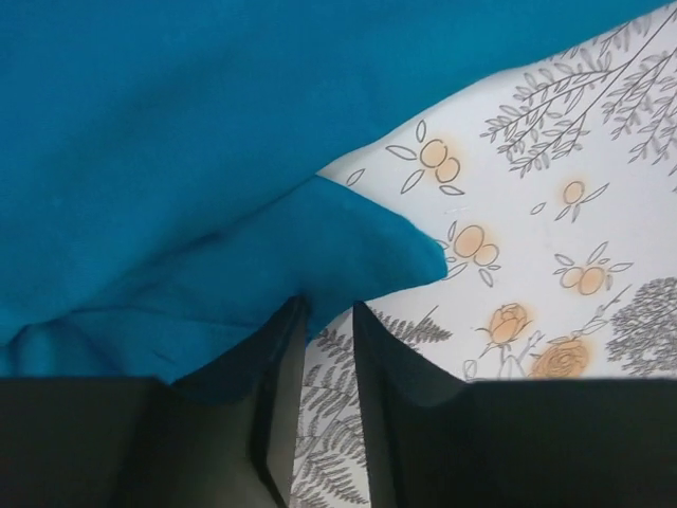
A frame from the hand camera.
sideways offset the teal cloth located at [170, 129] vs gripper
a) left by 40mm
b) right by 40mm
a) left by 40mm
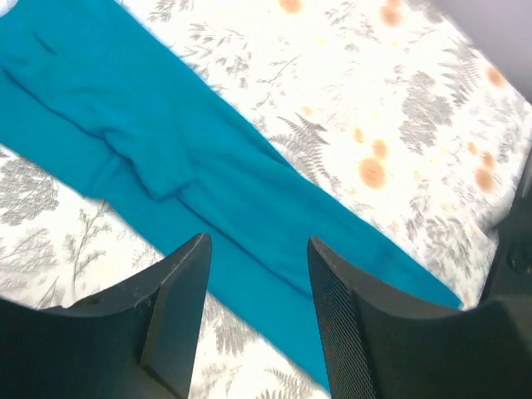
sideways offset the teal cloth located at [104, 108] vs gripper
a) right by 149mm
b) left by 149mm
b) left by 149mm
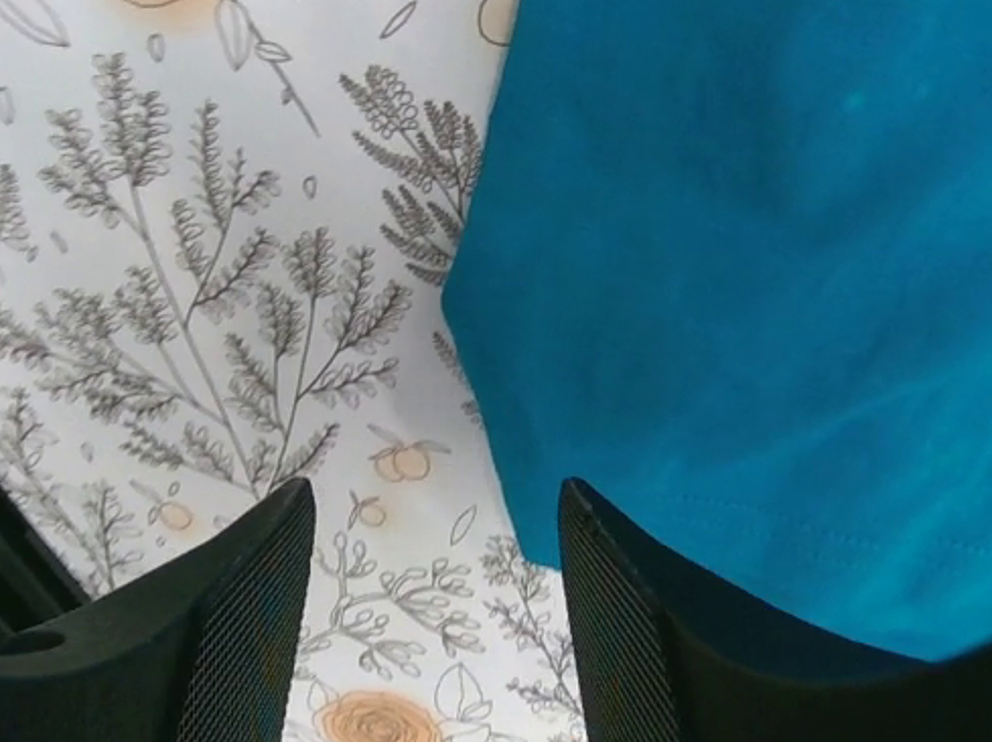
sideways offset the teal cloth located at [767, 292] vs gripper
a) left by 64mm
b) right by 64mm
b) right by 64mm
